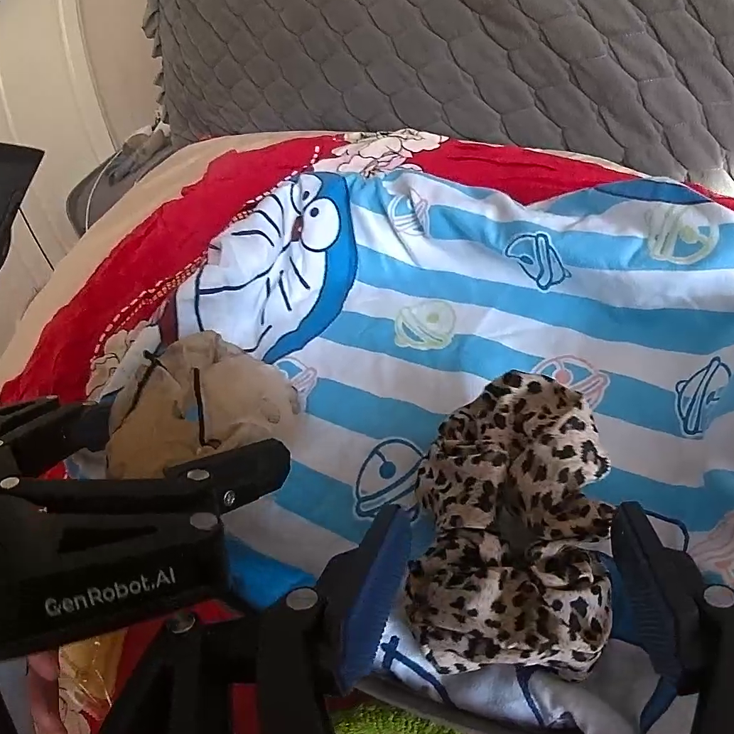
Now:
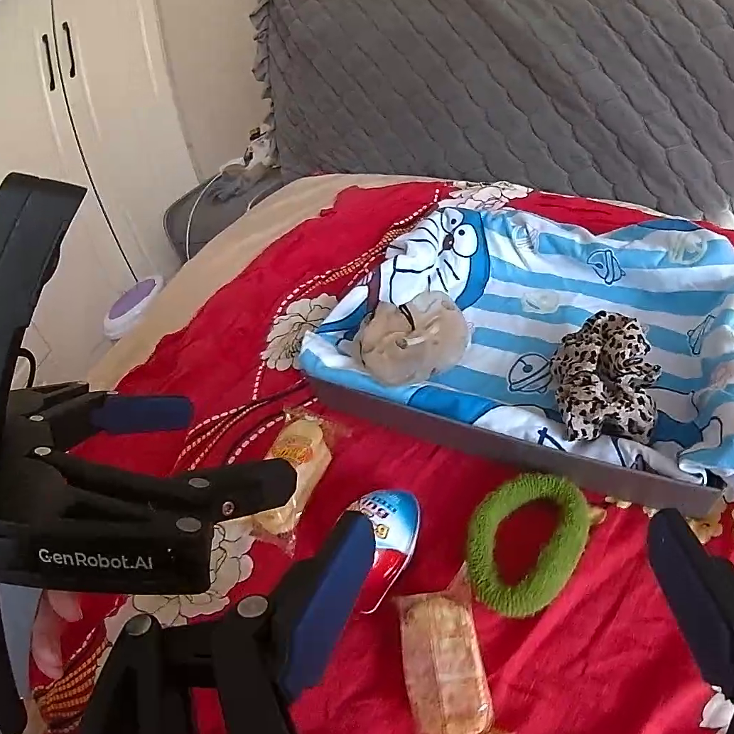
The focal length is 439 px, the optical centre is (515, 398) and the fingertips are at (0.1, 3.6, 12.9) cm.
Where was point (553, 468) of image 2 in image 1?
[412, 709]
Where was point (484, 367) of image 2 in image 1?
[321, 464]
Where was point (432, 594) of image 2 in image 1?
out of view
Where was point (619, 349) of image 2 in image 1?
[542, 482]
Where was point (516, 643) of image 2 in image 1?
out of view
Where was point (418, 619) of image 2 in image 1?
out of view
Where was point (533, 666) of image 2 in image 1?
out of view
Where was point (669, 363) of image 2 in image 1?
[641, 453]
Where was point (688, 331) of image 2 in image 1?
[678, 384]
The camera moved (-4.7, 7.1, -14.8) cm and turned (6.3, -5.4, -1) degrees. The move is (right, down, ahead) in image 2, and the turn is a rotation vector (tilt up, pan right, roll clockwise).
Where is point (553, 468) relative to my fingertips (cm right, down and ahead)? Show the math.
Match in image 1: (412, 709)
Lens distortion: too large to triangulate
Depth: about 25.5 cm
Right of the camera = (x - centre x) * depth / focal length = (553 - 515) * 25.5 / 439 = 2.2 cm
Down from the camera = (y - centre y) * depth / focal length = (468 - 398) * 25.5 / 439 = 4.1 cm
Offset = (right, down, depth) - fingertips = (2.2, 4.1, 25.5) - (0.1, 3.6, 12.9) = (2.1, 0.5, 12.6) cm
Between the fingers? no
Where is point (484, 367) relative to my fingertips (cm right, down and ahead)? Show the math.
Match in image 1: (321, 464)
Lens distortion: large, but it mostly cancels out here
Corrected for the turn = (321, 464) rotated by (-6.3, 5.4, 1) degrees = (363, 508)
Shift in y = 508 - 367 = 141 px
Pixels from centre = 508 - 398 = 110 px
Depth = (focal length * move down - pixels from centre * move ahead) / shift = (439 * 7.1 - 110 * (-14.8)) / 141 = (3116.9 - (-1628)) / 141 = 4744.9 / 141 = 33.7 cm
Right of the camera = (x - centre x) * depth / focal length = (484 - 515) * 33.7 / 439 = -2.4 cm
Down from the camera = (y - centre y) * depth / focal length = (367 - 398) * 33.7 / 439 = -2.4 cm
Offset = (right, down, depth) - fingertips = (-2.4, -2.4, 33.7) - (0.1, 3.6, 12.9) = (-2.5, -6.0, 20.8) cm
Between the fingers? no
